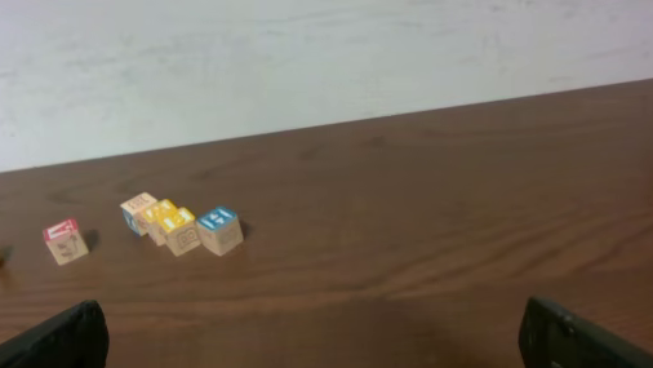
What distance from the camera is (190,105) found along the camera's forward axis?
0.587 metres

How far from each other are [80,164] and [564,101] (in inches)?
27.68

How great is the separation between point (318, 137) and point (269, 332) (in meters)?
0.331

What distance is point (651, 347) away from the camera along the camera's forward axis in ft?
0.875

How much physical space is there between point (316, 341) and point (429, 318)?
0.082 m

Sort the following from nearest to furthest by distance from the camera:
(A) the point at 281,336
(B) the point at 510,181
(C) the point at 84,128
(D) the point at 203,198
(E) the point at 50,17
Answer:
(A) the point at 281,336 < (B) the point at 510,181 < (D) the point at 203,198 < (E) the point at 50,17 < (C) the point at 84,128

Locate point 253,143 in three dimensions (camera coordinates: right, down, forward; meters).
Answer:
(-0.104, -0.057, 0.593)

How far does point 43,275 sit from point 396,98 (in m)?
0.483

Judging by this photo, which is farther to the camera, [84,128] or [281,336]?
[84,128]

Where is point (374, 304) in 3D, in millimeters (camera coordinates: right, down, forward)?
(36, 91, 321)

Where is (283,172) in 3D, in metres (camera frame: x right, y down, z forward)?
(-0.053, -0.014, 0.513)

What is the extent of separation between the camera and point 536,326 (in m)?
0.093

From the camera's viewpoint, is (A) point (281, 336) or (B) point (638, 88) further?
(B) point (638, 88)

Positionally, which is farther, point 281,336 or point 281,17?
point 281,17

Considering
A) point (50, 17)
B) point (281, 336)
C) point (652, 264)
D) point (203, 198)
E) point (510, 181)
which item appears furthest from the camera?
point (50, 17)

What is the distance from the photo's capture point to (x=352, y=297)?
327 mm

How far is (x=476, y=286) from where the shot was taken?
0.327 m

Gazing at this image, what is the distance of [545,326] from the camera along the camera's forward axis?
8.9cm

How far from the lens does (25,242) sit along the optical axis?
1.449 ft

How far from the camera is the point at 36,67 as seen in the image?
542 mm

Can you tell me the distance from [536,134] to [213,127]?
0.431m

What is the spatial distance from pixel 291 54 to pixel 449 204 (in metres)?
0.296

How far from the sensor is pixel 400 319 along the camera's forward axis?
30.5 cm
